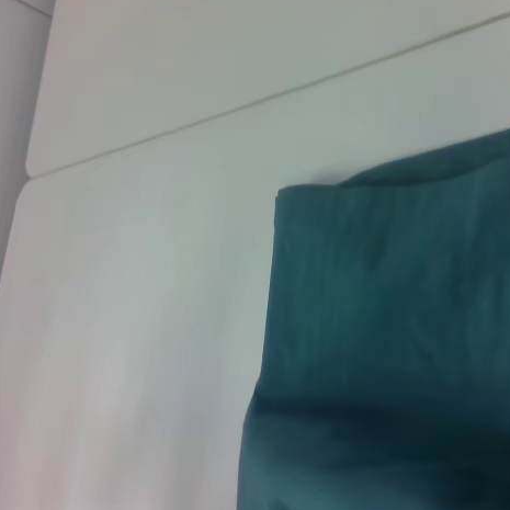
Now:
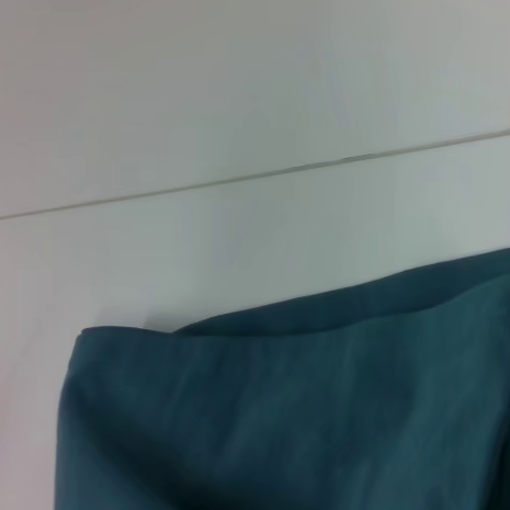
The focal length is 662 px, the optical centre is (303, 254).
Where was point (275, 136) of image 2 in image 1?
[413, 10]
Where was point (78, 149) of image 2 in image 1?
[243, 54]
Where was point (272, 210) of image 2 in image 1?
[417, 82]
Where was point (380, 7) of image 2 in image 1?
out of view
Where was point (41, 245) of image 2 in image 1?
[227, 144]
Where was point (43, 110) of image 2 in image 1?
[208, 22]
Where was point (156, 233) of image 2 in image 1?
[318, 119]
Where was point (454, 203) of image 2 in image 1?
out of view
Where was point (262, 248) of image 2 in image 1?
[411, 120]
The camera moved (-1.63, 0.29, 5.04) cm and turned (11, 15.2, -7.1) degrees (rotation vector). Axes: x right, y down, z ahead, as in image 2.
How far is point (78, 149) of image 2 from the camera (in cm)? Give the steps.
Same point in image 1: (243, 54)
Lens distortion: small
Without the rotation = (243, 54) rotated by (-11, -15.2, 7.1) degrees = (82, 163)
Disparity in y = 163 − 149 = 14 px
Pixels from centre = 163 − 254 = -91 px
Depth = (focal length × move down − pixels from centre × move ahead) ÷ disparity = (662 × 0.29 − (-91) × 5.04) ÷ 14 = (191.98 − (-458.64)) ÷ 14 = 650.62 ÷ 14 = 46.5 cm
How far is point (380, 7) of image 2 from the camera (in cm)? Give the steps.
Same point in image 1: out of view, so can't triangulate
Estimated depth ≈ 38.4 cm
